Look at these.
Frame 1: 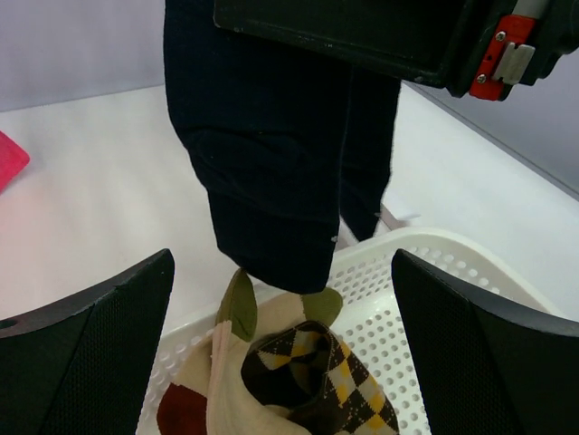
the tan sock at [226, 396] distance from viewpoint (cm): 24
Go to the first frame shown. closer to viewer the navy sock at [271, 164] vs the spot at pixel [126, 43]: navy sock at [271, 164]
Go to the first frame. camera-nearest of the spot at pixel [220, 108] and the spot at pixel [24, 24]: spot at pixel [220, 108]
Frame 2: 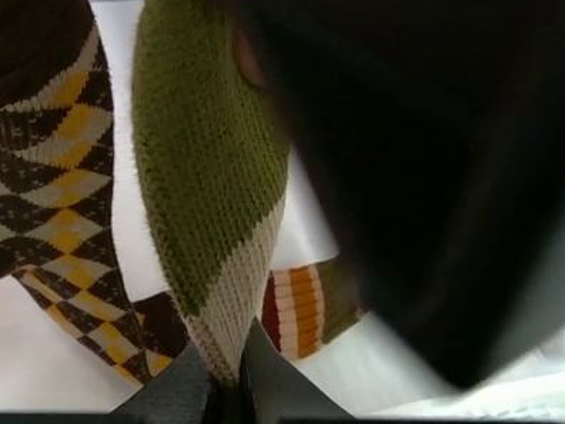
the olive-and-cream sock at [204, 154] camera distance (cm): 10
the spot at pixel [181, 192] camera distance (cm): 9
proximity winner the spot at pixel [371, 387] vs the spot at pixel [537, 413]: spot at pixel [537, 413]
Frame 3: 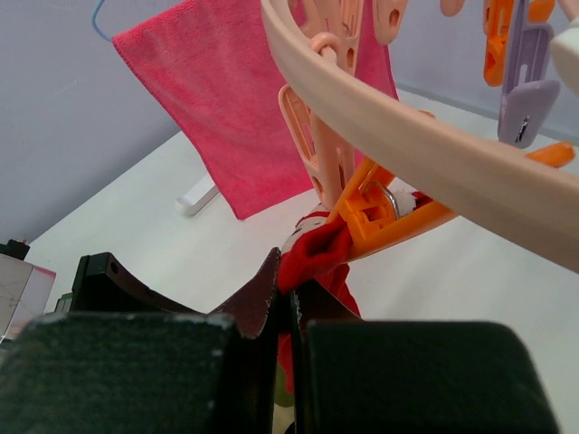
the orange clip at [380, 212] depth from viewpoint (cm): 10
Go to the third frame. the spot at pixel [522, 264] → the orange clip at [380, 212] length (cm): 39
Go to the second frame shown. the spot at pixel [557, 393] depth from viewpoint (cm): 30
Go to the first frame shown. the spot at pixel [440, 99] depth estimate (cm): 77
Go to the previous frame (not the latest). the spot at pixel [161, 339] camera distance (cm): 34
